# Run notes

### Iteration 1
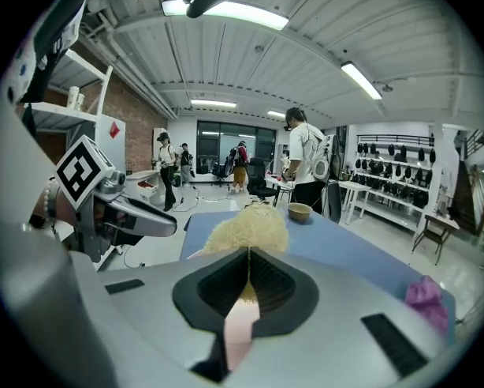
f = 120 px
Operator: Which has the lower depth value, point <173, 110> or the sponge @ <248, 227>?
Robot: the sponge @ <248, 227>
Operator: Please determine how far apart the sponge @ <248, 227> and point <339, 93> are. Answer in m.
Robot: approx. 3.45 m
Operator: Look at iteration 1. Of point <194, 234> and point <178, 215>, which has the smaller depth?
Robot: point <194, 234>

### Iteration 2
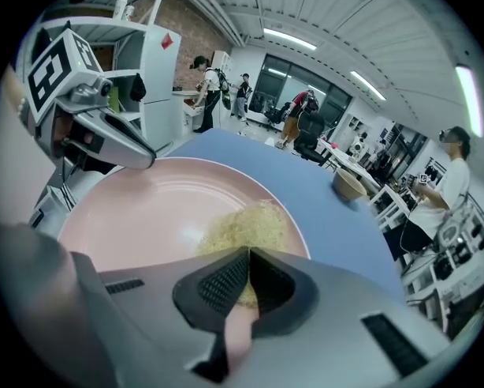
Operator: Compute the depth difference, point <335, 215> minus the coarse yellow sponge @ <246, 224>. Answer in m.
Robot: approx. 0.09 m
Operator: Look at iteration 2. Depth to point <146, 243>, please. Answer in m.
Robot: approx. 0.10 m
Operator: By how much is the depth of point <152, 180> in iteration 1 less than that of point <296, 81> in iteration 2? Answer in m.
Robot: 0.65 m
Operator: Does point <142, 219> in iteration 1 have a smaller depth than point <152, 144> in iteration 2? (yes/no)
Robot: yes
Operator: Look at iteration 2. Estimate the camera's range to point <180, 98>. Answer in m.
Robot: approx. 1.38 m
